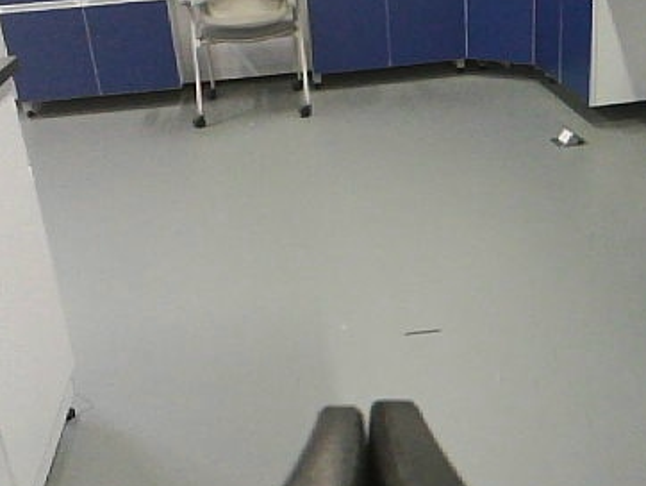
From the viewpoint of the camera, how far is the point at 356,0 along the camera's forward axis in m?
4.308

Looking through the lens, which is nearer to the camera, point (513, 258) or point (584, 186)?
point (513, 258)

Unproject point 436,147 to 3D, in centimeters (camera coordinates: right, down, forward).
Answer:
(45.3, -38.3, 347.7)

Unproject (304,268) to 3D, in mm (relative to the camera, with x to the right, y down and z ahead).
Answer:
(-55, 75, 2565)

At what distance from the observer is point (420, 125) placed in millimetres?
3754

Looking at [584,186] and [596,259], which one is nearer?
[596,259]

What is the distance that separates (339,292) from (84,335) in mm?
681

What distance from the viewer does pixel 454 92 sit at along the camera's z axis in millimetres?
4199

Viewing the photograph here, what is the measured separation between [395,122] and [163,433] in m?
2.277

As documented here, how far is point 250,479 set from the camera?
67.16 inches

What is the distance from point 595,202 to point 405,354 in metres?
1.078

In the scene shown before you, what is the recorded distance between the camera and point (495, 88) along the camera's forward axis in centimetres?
420.5

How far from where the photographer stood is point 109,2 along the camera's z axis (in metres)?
4.199

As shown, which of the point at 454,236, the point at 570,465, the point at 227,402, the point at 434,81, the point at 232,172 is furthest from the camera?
the point at 434,81

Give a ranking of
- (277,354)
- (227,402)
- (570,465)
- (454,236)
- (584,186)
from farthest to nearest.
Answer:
(584,186) > (454,236) > (277,354) > (227,402) > (570,465)

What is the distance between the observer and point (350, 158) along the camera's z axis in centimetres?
345.8

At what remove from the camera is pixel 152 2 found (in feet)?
13.840

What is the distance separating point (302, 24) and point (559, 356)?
2.771 meters

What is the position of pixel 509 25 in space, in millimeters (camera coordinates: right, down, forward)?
(913, -1065, 4253)

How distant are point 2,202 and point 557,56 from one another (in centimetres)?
290.4

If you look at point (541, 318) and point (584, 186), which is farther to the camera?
point (584, 186)

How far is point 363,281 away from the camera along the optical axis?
8.054 feet

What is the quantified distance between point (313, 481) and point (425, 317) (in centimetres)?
216.6
